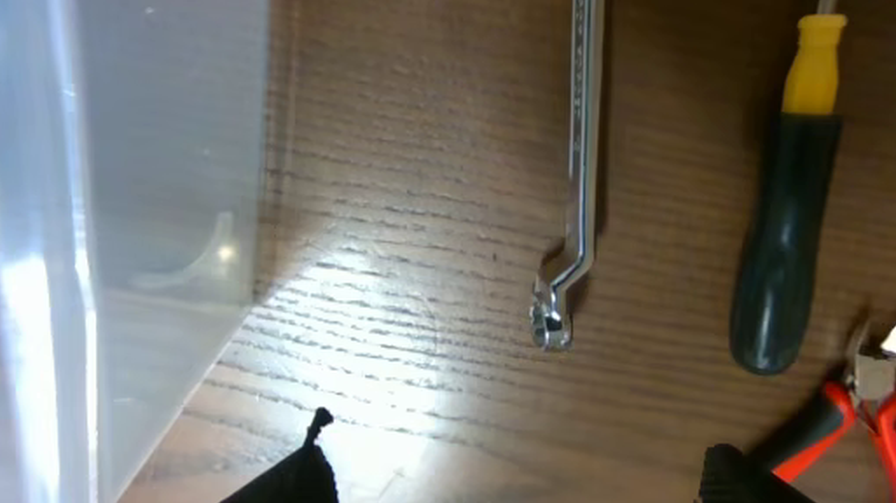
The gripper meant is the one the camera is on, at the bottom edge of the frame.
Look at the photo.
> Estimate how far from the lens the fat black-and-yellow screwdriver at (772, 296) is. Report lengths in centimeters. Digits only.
16.0
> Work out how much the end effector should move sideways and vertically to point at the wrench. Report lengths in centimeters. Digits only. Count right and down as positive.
[1.6, -0.4]
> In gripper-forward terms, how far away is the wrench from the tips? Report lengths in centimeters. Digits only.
8.6
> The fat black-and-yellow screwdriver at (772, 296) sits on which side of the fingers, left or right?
right
